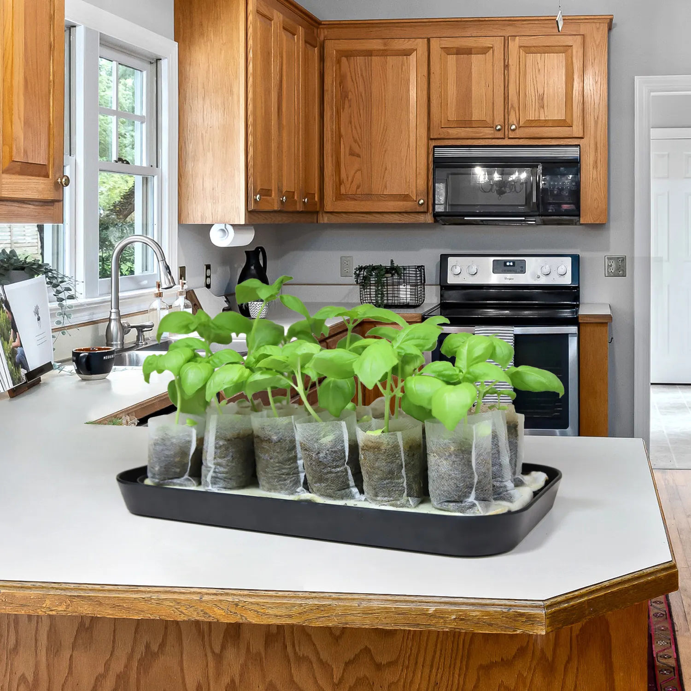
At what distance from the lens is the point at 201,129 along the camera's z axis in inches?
135

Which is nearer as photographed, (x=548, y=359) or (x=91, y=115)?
(x=91, y=115)

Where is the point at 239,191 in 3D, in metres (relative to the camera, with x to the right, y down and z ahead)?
(-0.42, -0.61, 3.38)

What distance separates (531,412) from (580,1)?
2.05 meters

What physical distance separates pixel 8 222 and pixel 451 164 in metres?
2.59

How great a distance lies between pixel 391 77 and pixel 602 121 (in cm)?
103

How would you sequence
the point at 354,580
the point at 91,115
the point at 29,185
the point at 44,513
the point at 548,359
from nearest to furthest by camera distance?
the point at 354,580
the point at 44,513
the point at 29,185
the point at 91,115
the point at 548,359

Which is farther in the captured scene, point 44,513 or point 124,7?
point 124,7

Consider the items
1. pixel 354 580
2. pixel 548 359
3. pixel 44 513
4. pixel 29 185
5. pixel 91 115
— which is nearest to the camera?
pixel 354 580

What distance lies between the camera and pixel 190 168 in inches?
136

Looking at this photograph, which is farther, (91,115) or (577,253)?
(577,253)

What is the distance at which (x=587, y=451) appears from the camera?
4.26 feet

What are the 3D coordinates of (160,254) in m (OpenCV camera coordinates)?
(-0.56, -0.27, 2.54)

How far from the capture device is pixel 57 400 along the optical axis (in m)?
1.98

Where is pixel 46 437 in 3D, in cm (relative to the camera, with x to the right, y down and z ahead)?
(-54, 16, 151)

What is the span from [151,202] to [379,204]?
4.02 feet

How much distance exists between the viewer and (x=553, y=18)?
3992 millimetres

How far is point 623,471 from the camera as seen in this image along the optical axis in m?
1.18

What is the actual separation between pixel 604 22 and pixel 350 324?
138 inches

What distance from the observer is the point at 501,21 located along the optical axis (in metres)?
4.01

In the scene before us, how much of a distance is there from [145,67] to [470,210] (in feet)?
5.37

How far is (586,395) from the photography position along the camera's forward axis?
3855 millimetres

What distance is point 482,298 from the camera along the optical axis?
435cm
